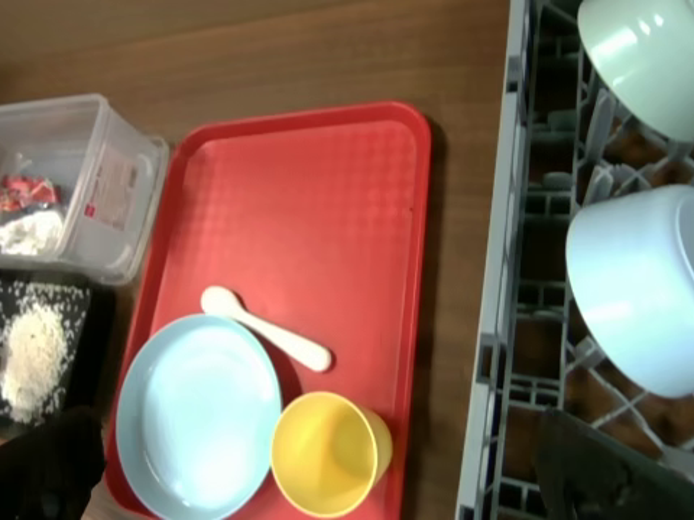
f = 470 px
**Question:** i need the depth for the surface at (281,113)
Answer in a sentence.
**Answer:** Measured from the camera, the surface at (281,113) is 51.0 cm away.

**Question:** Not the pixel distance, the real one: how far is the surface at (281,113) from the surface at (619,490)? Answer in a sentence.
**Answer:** The direct distance between the surface at (281,113) and the surface at (619,490) works out to 49.3 cm.

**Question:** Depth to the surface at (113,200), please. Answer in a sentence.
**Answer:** From the look of it, the surface at (113,200) is 48.2 cm from the camera.

